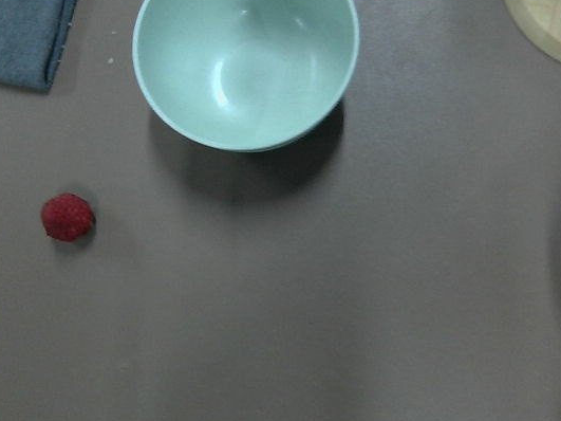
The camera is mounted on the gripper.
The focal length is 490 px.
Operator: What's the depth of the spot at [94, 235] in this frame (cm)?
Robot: 33.9 centimeters
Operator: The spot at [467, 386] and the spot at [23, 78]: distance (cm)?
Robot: 36.2 centimeters
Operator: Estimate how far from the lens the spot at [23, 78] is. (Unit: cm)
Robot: 34.9 centimeters
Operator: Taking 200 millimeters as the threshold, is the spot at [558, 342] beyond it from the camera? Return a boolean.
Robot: true
